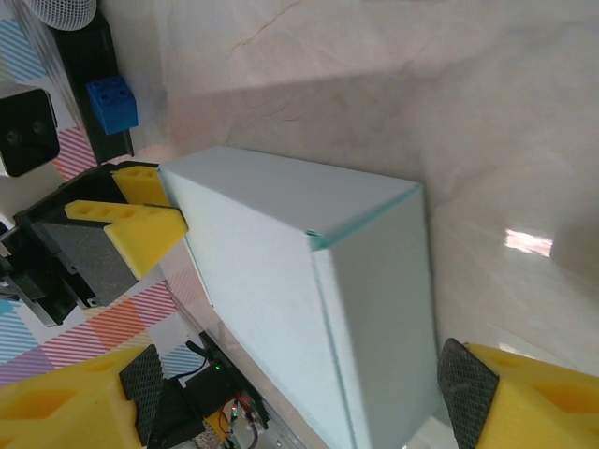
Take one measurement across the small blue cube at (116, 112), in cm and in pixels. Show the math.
Physical size ≈ 4.8 cm
Opposite edges: (105, 79), (122, 130)
Size in pixels = √((122 - 105)² + (130 - 79)²) = 54 px
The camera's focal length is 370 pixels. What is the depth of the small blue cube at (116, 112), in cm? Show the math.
Distance from the camera = focal length · physical size / size in pixels = 370 · 4.8 / 54 = 32.9 cm
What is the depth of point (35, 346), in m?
0.680
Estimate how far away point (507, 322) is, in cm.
11.0
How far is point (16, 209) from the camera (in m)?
0.215
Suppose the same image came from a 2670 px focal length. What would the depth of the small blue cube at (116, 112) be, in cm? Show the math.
Distance from the camera = focal length · physical size / size in pixels = 2670 · 4.8 / 54 = 237.3 cm
